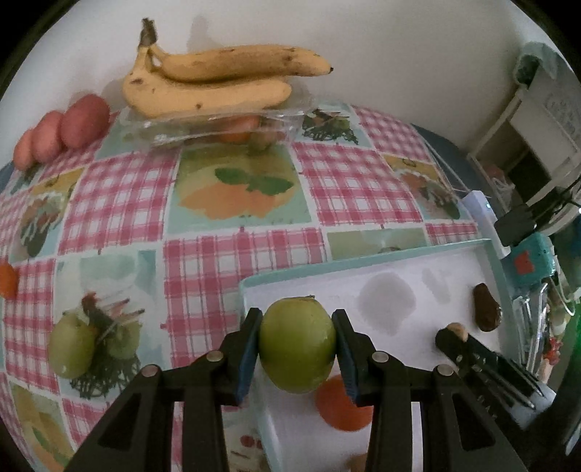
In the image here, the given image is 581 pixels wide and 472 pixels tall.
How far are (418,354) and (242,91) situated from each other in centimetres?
27.3

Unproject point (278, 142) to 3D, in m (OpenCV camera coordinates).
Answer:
(-0.017, -0.120, 0.215)

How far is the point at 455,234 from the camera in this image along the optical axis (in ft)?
0.72

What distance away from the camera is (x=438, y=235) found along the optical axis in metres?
0.21

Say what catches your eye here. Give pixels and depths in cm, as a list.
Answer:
- round green apple (297,349): 8.8 cm
- round orange fruit (341,410): 9.8 cm
- pink checked cloth (124,203): 15.0 cm

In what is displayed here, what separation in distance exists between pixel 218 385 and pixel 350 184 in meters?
0.20

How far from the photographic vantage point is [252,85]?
158 millimetres

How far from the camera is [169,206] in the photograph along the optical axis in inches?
6.25

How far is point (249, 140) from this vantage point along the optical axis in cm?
20.0

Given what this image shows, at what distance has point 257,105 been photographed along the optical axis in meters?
0.16

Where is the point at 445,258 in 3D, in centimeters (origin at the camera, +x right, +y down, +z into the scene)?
(15.9, 0.4, 19.7)

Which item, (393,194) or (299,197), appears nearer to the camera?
(299,197)

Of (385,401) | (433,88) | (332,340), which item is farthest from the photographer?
(433,88)

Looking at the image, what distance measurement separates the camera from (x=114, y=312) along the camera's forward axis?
120 millimetres

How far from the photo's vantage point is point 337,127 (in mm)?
267

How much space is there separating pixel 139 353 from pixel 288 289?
4.60 inches

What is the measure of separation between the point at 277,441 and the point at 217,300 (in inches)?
4.17

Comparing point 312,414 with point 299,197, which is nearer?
point 312,414
